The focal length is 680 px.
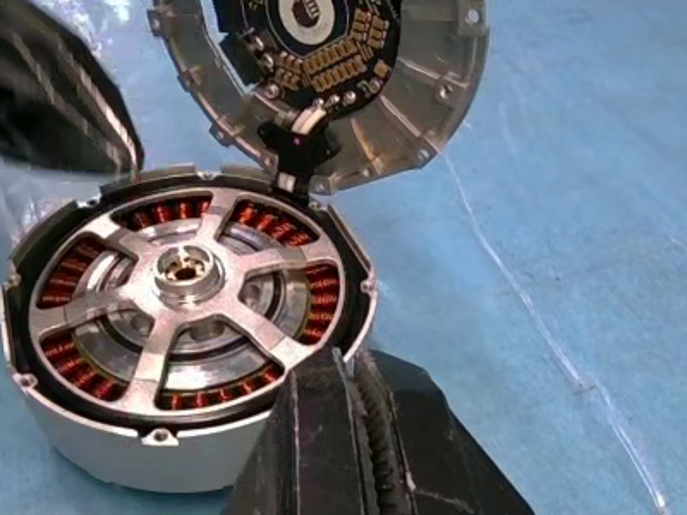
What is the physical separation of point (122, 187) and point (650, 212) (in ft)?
0.619

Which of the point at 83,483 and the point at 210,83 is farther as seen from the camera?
the point at 210,83

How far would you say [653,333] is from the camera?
21.7cm

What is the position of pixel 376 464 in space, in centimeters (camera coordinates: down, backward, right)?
(2.3, -7.4, 0.4)

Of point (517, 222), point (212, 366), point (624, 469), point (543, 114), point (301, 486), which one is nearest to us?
point (301, 486)

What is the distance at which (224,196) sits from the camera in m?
0.189

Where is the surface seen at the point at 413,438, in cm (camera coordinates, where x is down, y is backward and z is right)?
(2.0, -7.5, 0.8)

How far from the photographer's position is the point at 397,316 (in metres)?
0.212

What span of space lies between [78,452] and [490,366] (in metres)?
0.117

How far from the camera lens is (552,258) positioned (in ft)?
0.780

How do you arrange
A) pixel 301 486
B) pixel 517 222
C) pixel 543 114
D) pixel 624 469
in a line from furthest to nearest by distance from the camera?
pixel 543 114
pixel 517 222
pixel 624 469
pixel 301 486

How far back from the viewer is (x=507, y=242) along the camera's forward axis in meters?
0.242

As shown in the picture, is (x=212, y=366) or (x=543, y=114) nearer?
(x=212, y=366)

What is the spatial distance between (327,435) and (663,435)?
14.9 centimetres

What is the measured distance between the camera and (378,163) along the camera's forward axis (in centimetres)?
18.5

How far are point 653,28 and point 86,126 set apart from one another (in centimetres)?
33.4

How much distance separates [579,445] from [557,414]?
0.010 metres

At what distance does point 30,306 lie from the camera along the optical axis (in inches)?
6.12

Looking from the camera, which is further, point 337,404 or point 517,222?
point 517,222

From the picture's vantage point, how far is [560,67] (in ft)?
1.119

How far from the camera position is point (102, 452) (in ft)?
0.470

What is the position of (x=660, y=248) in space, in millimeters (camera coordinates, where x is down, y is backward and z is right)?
(-3, -247, 108)

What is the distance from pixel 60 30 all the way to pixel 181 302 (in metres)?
0.066
